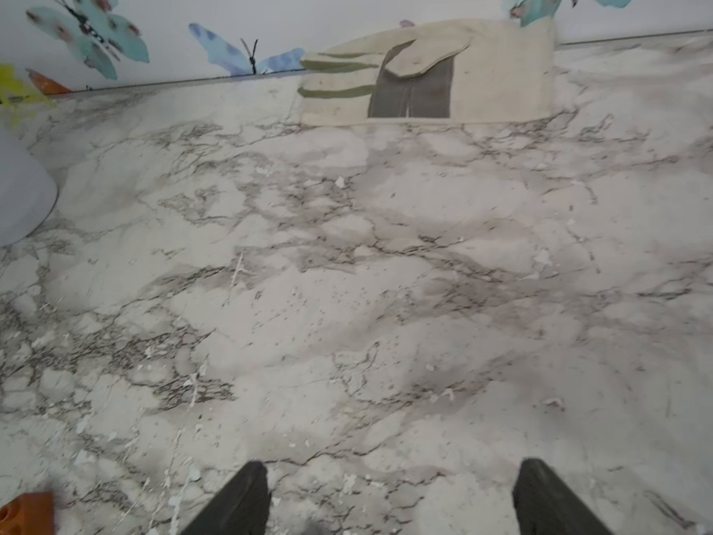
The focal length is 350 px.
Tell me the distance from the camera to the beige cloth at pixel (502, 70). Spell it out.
three hundred twenty-one millimetres
